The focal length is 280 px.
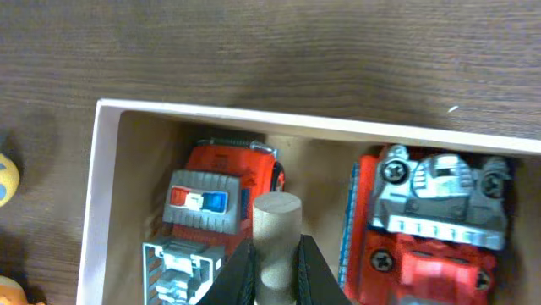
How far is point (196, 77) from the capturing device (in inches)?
8.62

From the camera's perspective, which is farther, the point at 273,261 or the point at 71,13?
the point at 71,13

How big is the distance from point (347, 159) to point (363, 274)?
0.077 metres

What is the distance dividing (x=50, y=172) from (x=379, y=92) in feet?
0.952

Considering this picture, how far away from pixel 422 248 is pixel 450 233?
0.013m

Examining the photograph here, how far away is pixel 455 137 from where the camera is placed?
0.295 feet

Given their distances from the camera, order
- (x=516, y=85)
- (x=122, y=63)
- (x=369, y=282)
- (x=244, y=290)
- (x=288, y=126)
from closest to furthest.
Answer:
(x=244, y=290)
(x=288, y=126)
(x=369, y=282)
(x=516, y=85)
(x=122, y=63)

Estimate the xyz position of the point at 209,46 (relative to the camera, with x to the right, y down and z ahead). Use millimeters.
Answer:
(-47, -83, 217)

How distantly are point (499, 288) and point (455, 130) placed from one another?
0.093 meters

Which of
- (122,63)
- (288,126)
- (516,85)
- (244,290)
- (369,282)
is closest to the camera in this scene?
(244,290)

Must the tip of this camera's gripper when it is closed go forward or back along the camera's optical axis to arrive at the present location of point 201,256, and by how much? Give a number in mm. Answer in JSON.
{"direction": "forward", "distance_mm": 30}

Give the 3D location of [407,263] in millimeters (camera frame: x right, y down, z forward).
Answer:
(60, 48, 117)

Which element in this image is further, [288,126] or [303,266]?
[288,126]

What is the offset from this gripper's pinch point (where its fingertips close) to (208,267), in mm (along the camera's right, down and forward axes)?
(-27, 18, 30)

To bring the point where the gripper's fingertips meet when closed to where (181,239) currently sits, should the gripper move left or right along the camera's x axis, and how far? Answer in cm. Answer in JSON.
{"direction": "left", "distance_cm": 4.3}

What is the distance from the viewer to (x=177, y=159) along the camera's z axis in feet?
0.554

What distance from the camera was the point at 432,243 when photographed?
0.120 meters

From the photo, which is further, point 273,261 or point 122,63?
point 122,63

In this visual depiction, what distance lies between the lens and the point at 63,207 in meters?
0.246

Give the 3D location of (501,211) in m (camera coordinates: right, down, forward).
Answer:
(0.102, 0.026, 0.119)

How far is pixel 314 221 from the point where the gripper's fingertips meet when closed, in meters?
0.104

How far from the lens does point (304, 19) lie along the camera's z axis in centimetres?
20.0

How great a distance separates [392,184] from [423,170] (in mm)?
15

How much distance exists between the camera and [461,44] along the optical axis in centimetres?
17.7

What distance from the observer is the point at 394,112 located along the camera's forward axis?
185 millimetres

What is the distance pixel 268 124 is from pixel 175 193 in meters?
0.064

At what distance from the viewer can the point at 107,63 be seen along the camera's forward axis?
0.239 meters
